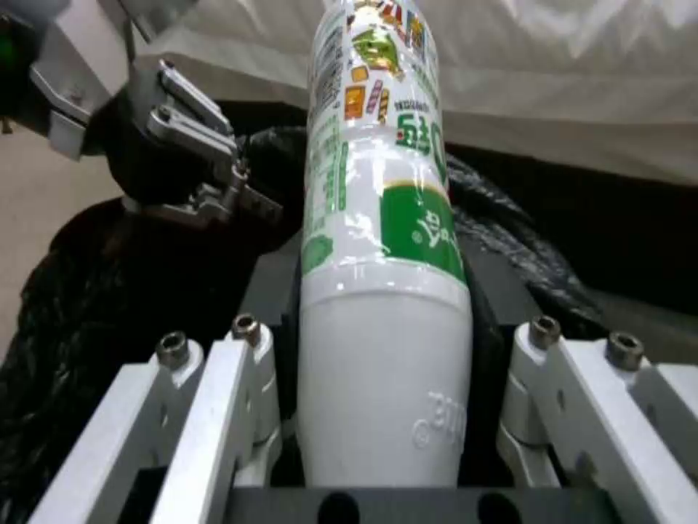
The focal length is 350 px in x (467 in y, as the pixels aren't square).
Operator: From where this photo was taken, how far away is the surface at (446,60), in cm?
Robot: 37.6 cm
Operator: In this picture, how far from the camera is the surface at (499,84), in cm?
Robot: 36.1 cm
Operator: Which is nearest the camera out of the surface at (537,199) and the surface at (659,167)?
Robot: The surface at (659,167)
Operator: Checking: how far is the surface at (193,26) from my camera right now, in cm?
Robot: 43.2 cm
Operator: What distance is the surface at (268,56) from the camera at, in cm?
Robot: 42.3 cm
